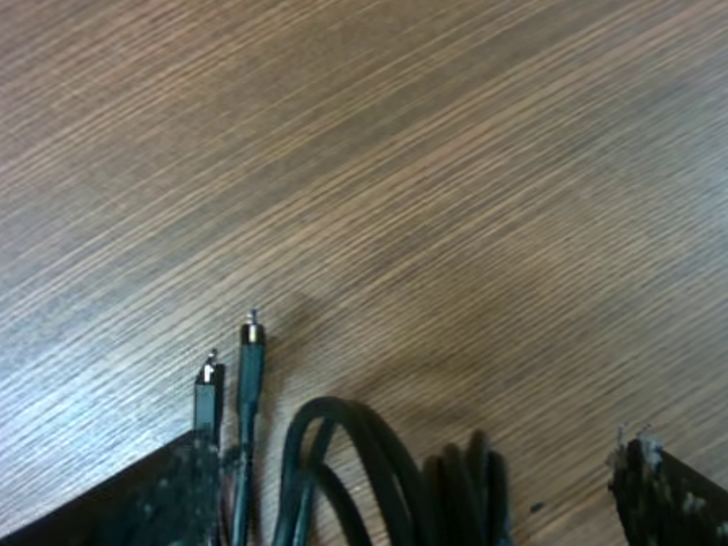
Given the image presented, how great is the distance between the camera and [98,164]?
0.669 ft

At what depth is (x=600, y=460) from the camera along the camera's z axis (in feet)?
0.596

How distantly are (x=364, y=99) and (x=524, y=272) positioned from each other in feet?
0.286

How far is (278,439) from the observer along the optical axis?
0.191 metres

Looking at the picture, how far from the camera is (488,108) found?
0.638 ft

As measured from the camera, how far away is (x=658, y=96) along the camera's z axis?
0.190m

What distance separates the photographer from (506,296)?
0.189 metres

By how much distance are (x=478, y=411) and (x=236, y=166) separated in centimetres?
12.6

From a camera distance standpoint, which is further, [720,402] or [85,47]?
[85,47]

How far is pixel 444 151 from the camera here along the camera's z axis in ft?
0.638

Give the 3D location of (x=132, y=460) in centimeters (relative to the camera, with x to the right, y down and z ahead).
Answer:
(-8.1, 6.6, 19.5)

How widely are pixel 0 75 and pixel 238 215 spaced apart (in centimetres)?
10.2

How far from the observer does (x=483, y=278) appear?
0.623 feet

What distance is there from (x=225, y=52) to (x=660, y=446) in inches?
8.54

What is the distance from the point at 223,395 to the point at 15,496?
0.263ft

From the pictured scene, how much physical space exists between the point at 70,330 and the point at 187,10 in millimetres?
125

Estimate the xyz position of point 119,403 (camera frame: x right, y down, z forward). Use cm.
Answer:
(-8.6, 4.6, 19.7)

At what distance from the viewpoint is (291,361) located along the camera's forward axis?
0.633ft

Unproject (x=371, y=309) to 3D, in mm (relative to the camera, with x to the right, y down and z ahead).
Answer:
(3, 13, 192)
